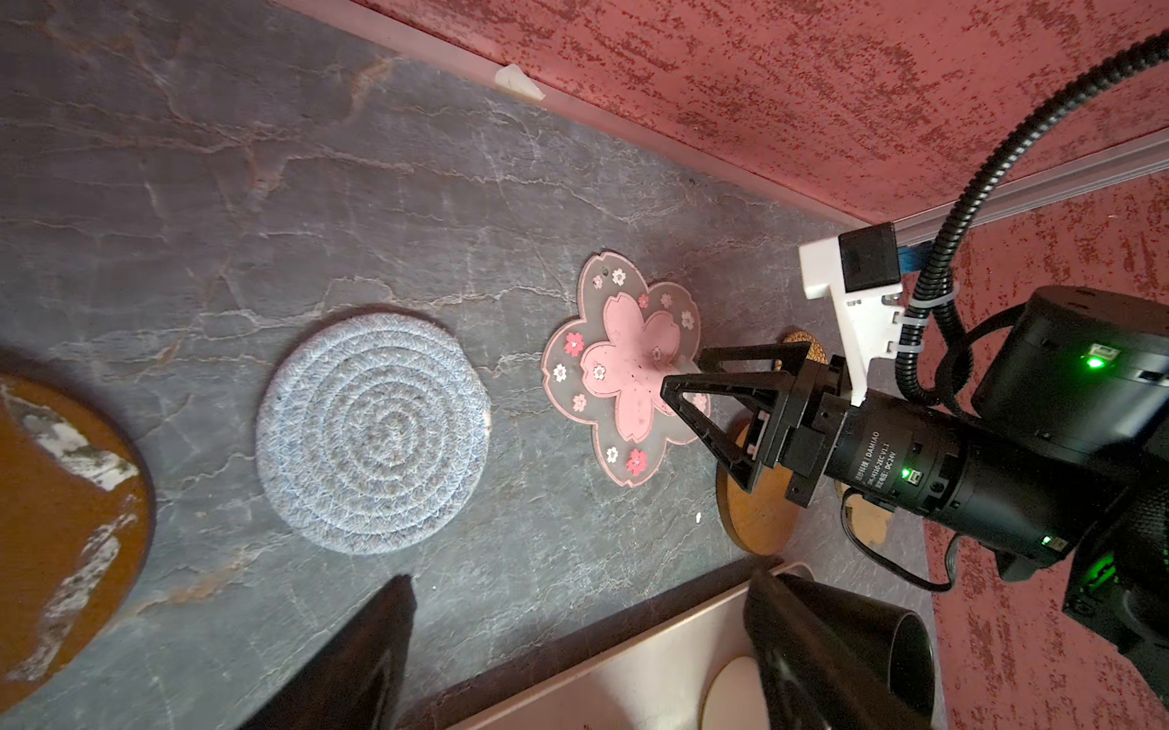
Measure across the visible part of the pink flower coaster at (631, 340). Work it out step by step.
True span ≈ 14.2 cm
Edges: (594, 449), (672, 283)
Span in the image = √((672 − 594)² + (449 − 283)²) = 183 px
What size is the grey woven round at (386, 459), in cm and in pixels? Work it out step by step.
True span ≈ 10.6 cm
Edges: (313, 336), (430, 534)
Span in the image = √((430 − 313)² + (534 − 336)²) = 230 px
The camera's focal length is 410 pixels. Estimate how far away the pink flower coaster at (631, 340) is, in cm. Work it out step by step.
Depth = focal length × true span ÷ span in the image = 410 × 14.2 ÷ 183 = 31.8 cm
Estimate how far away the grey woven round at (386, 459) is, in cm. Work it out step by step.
Depth = focal length × true span ÷ span in the image = 410 × 10.6 ÷ 230 = 18.9 cm
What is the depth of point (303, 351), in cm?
18.6
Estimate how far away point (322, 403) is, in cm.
18.8
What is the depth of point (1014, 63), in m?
0.312
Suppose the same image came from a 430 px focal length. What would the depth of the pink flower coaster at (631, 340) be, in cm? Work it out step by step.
Depth = focal length × true span ÷ span in the image = 430 × 14.2 ÷ 183 = 33.4 cm
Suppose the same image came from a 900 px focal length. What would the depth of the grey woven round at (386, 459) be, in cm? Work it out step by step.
Depth = focal length × true span ÷ span in the image = 900 × 10.6 ÷ 230 = 41.5 cm
